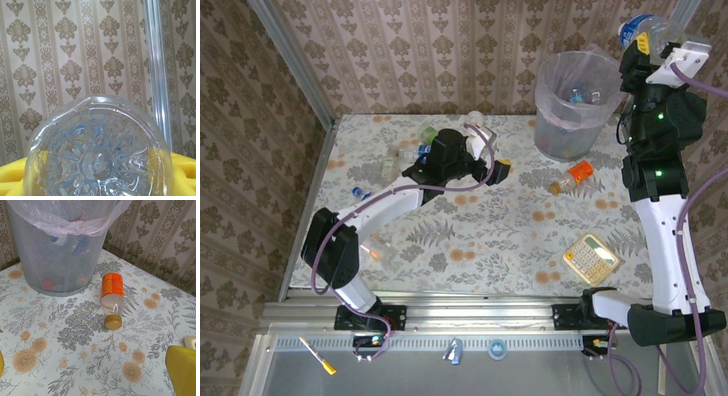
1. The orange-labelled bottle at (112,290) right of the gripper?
yes
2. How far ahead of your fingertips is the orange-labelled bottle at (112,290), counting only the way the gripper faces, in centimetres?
30.1
